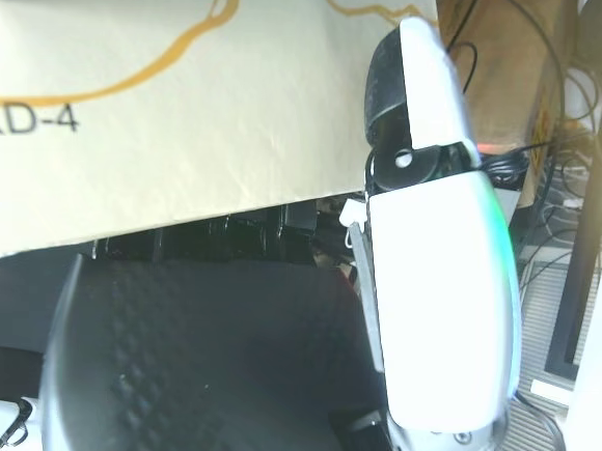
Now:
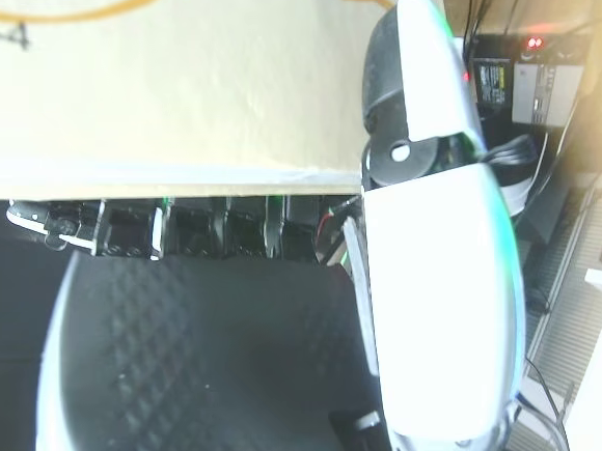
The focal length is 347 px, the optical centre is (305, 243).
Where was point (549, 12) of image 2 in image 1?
[485, 133]
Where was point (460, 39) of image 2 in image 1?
hidden
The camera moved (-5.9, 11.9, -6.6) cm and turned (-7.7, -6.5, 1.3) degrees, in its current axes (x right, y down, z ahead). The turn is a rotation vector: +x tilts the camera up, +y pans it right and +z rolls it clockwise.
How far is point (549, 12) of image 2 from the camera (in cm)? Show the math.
Match in image 1: (485, 133)
Lens distortion: too large to triangulate
Estimated depth ≈ 49.2 cm
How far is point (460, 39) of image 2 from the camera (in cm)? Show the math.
Match in image 1: hidden, so can't triangulate
Estimated depth ≈ 59.9 cm
